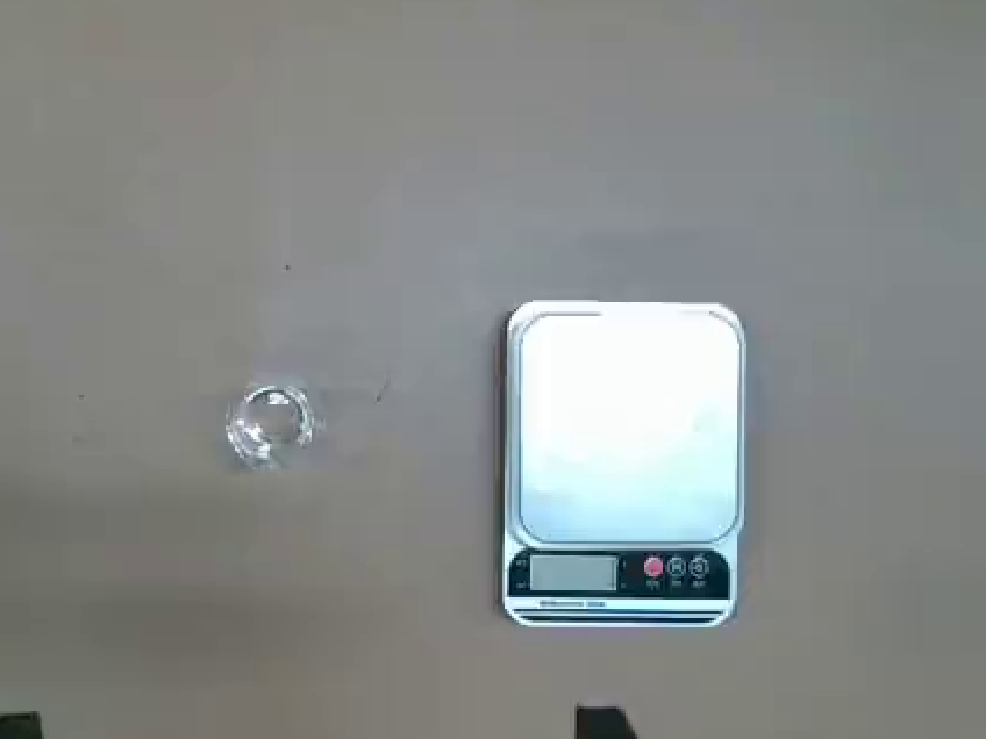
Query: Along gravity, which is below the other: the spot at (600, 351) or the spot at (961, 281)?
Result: spot at (961, 281)
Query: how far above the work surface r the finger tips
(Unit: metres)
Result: 0.418
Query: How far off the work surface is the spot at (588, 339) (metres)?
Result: 0.028
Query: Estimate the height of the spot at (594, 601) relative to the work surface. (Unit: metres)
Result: 0.020
